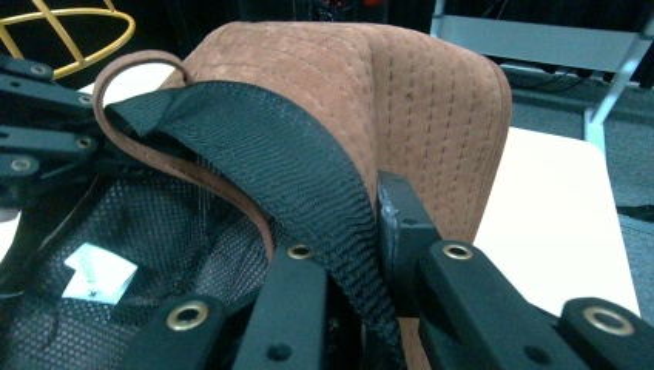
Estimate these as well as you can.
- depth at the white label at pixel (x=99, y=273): 6 inches.
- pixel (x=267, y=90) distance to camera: 4 inches.
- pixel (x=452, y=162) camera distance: 6 inches.
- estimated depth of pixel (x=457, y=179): 6 inches.
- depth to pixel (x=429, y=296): 3 inches.
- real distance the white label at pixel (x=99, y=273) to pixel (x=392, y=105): 5 inches.
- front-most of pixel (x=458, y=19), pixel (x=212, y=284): Pixel (x=212, y=284).
